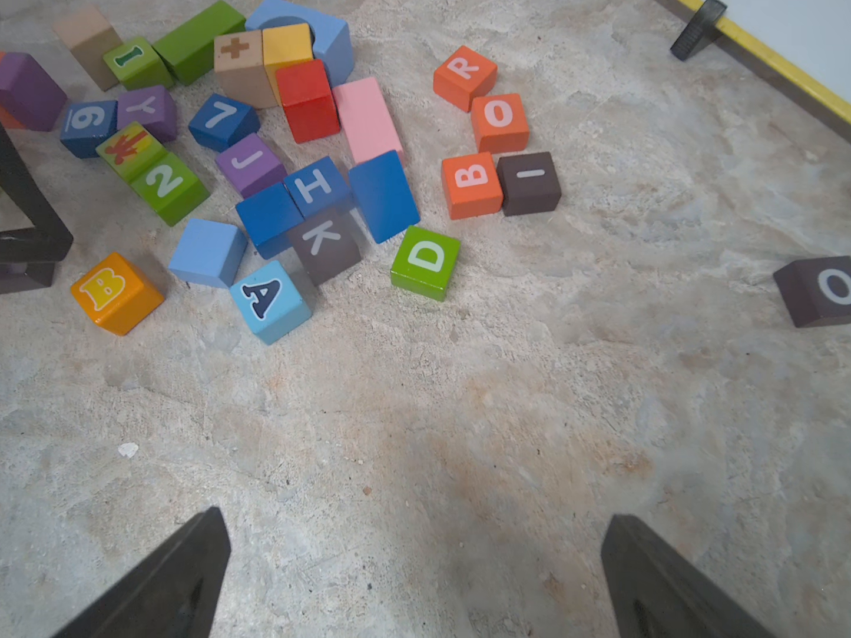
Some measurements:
### Suppose the robot spins its wrist half a turn around the camera's viewing axis. Would the blue block at x=380, y=188 then appear left or right of the green block at x=184, y=47?
(1) left
(2) right
1

### As the camera sees it, on which side, right or left, is the blue block at x=380, y=188 free to be touched without a sideways swipe also catching the green block at x=184, y=47?
(1) right
(2) left
1

